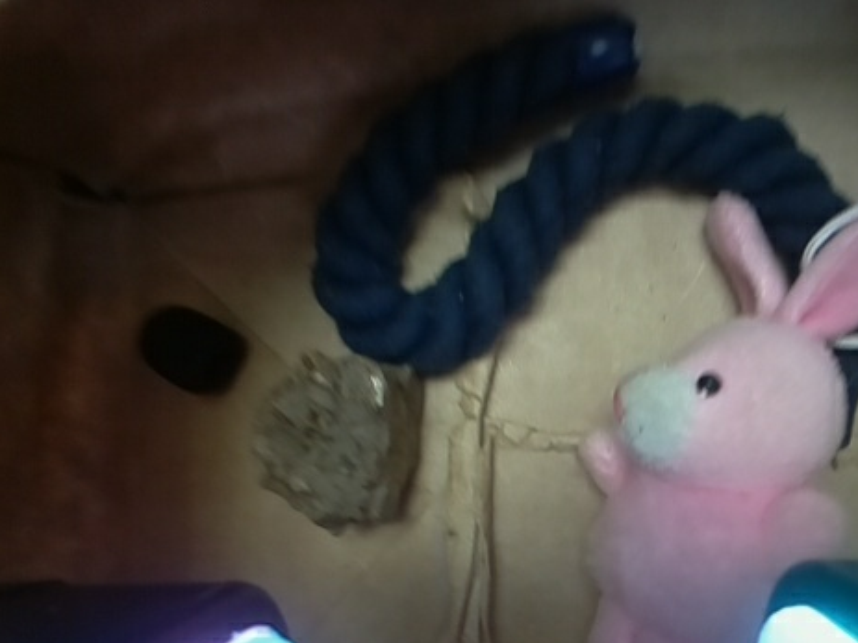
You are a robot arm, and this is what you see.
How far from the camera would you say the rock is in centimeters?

11 cm.

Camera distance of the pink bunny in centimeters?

10 cm.

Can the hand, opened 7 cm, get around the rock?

Yes.

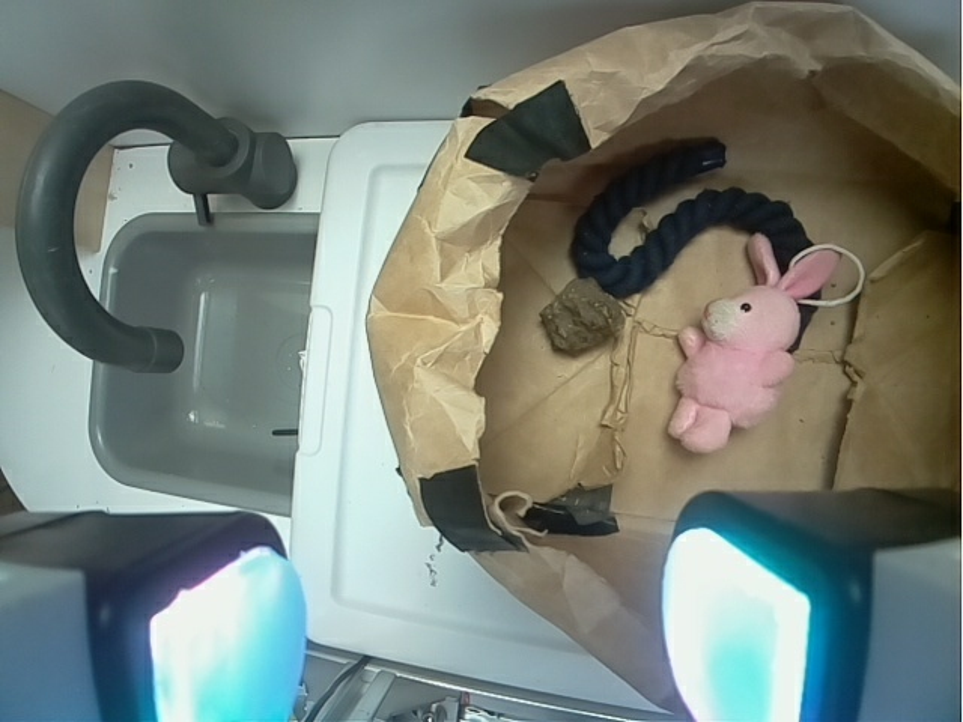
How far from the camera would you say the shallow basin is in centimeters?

37 cm.

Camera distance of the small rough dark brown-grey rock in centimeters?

22 cm.

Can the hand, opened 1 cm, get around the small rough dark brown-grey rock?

No.

